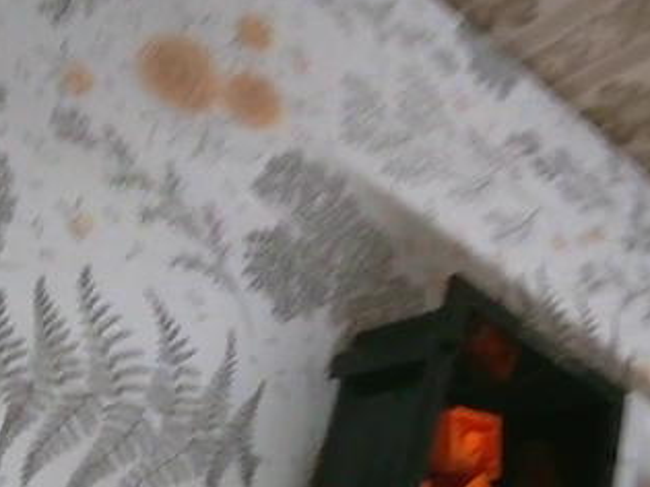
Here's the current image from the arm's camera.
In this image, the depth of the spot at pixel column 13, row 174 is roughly 324 mm.
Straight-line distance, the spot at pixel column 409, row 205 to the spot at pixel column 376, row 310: 68 mm.
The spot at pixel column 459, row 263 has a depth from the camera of 464 mm.
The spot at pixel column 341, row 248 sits 416 mm from the camera.
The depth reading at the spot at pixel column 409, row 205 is 453 mm.
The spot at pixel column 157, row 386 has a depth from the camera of 335 mm.
